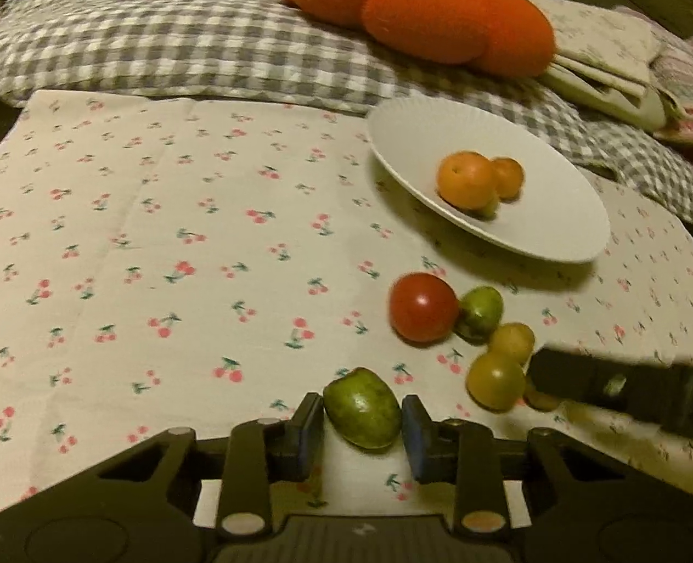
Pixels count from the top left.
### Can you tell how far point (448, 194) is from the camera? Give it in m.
About 0.270 meters from the camera.

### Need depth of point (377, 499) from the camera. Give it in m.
0.155 meters.

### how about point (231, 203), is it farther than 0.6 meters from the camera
no

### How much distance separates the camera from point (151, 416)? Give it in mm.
That's 159 millimeters.

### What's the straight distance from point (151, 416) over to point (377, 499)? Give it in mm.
Somewhere around 105 millimeters.

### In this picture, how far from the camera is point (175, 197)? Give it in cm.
About 25.3 centimeters.

